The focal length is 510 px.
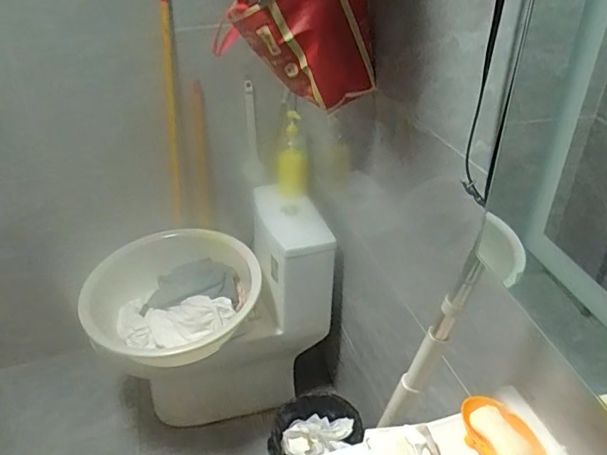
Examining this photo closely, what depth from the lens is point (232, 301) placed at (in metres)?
1.40

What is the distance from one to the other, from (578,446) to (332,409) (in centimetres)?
83.9

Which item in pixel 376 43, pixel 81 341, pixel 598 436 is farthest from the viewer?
pixel 81 341

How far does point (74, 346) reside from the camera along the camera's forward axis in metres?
1.76

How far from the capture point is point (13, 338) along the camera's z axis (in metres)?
1.73

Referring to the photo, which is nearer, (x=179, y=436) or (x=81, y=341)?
(x=179, y=436)

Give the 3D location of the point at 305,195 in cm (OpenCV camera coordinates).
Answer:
(0.6, -10.2, 161.3)

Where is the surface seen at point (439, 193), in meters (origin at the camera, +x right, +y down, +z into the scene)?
(0.238, -0.059, 0.891)

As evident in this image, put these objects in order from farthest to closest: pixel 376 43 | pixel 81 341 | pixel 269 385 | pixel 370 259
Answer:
pixel 81 341, pixel 269 385, pixel 370 259, pixel 376 43

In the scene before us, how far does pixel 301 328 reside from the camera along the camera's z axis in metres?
1.44

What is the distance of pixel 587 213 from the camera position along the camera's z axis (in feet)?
6.22

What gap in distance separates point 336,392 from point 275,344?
0.22 meters

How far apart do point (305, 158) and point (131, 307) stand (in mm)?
662

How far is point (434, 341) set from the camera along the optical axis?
0.69m

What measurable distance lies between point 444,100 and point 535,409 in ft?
1.54

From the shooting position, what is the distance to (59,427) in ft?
5.38

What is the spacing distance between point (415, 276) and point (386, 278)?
12.4 centimetres

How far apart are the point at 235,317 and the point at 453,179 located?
0.66 metres

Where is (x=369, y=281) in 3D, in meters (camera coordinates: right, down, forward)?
(0.169, 0.136, 1.295)

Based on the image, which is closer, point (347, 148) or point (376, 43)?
point (376, 43)

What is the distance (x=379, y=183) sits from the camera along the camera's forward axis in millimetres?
1157

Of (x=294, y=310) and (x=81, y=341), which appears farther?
(x=81, y=341)

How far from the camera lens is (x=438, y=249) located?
93.8cm
